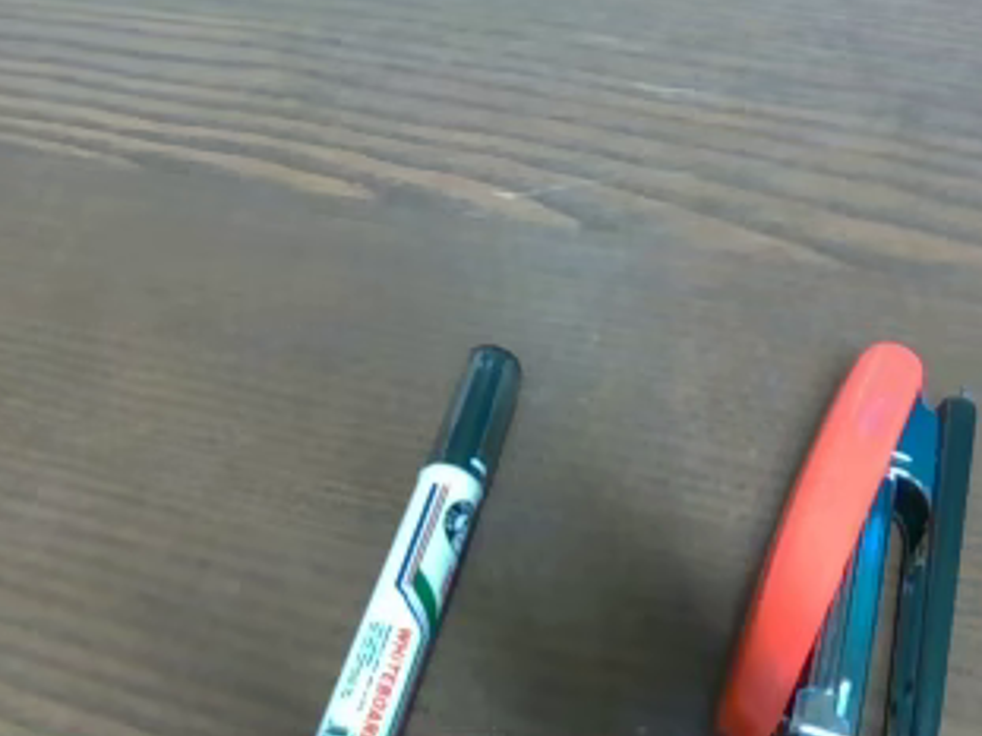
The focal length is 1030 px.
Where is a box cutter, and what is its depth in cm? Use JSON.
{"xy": [879, 484], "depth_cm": 22.4}
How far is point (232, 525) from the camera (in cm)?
24.2
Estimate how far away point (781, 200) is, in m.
0.301
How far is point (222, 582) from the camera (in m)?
0.234
